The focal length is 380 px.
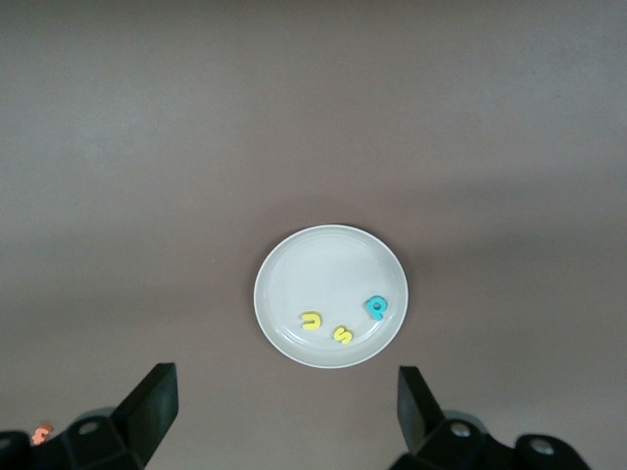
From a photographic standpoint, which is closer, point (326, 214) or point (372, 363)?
point (326, 214)

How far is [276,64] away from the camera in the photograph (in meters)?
0.440

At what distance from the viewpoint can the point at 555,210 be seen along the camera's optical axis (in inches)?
18.90

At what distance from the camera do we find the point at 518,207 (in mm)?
479

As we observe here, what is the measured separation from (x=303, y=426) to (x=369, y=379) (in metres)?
0.124

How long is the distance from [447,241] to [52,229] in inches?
20.16

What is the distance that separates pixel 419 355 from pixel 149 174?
43.4cm

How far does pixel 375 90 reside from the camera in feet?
1.468

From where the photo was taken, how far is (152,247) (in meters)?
0.493

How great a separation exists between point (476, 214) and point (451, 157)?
8.2 centimetres

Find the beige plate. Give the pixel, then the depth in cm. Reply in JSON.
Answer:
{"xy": [324, 264], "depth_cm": 49.6}

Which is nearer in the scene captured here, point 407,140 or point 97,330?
point 407,140

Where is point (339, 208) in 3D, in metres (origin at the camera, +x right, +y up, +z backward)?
(0.030, 0.036, -0.481)

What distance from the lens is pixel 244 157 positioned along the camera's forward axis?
1.528ft

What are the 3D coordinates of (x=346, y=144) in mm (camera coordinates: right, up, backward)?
(37, 112, -462)

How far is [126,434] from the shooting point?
0.370 feet

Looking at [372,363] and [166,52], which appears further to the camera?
[372,363]

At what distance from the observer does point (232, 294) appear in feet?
1.669
